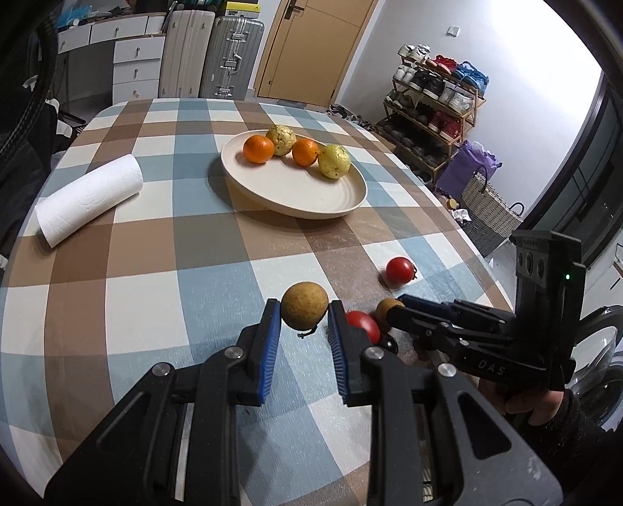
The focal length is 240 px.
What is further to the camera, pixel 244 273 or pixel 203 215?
pixel 203 215

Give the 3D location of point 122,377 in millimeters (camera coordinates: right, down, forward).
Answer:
(-125, 85, 108)

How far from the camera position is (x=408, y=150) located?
1.466 m

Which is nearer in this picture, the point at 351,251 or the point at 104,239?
the point at 104,239

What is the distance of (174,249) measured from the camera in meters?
0.187

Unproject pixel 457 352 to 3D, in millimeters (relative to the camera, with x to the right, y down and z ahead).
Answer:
(97, 67, 130)

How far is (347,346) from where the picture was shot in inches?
3.44

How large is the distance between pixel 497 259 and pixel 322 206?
179.1 centimetres

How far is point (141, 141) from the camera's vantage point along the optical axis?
0.871 feet

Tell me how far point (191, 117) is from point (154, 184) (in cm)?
21.7

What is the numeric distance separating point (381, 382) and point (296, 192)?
0.844 feet

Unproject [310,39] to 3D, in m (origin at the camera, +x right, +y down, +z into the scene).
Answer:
(0.011, -1.897, 1.520)

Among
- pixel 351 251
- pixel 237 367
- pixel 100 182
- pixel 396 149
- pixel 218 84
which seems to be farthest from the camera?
pixel 396 149

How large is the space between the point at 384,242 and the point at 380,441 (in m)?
0.267

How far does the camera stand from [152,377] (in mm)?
62

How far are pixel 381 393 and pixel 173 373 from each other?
0.069 metres

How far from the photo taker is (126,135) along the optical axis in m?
0.264

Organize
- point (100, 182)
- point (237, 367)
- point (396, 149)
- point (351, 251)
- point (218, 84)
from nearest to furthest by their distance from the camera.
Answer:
point (237, 367) → point (100, 182) → point (351, 251) → point (218, 84) → point (396, 149)

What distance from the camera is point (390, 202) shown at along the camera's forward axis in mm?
368

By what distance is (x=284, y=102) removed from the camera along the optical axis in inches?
76.09

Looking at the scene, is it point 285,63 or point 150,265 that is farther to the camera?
point 285,63

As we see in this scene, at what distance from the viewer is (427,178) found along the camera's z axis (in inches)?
57.86

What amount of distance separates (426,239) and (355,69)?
2443 millimetres
